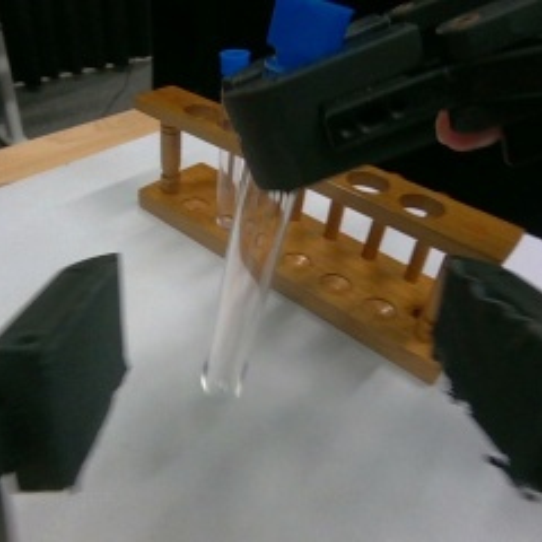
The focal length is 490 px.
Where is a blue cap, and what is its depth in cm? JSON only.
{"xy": [310, 21], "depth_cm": 9.9}
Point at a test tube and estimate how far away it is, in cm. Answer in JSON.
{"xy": [263, 208], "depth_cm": 11.7}
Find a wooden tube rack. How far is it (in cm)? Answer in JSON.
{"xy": [369, 290], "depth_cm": 29.7}
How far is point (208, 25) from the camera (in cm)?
121.7
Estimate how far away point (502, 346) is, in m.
0.076
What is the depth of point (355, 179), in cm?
25.8
